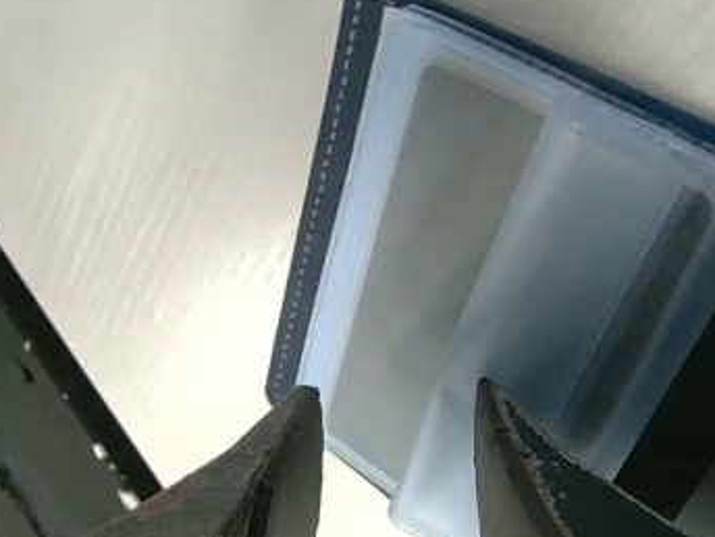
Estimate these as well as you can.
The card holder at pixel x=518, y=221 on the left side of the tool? No
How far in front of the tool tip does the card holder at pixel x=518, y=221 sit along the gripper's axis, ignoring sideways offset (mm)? 19 millimetres
